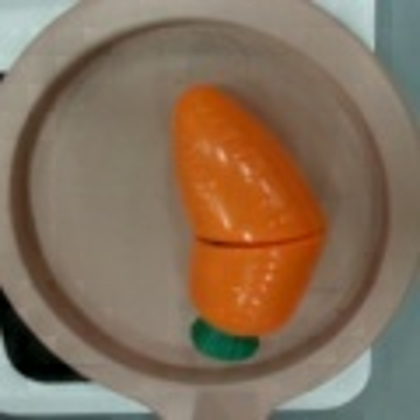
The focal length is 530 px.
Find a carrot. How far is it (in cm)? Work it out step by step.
Position in the image: (257, 225)
Edges: (241, 106), (264, 332)
Apparent size = sqrt((264 - 241)^2 + (332 - 106)^2) = 227 px
Physical size ≈ 6.0 cm
Distance = focal length * physical size / apparent size = 530 * 6.0 / 227 = 14.0 cm
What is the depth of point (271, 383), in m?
0.17
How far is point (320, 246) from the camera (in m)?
0.14
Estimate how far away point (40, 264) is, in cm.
17.2
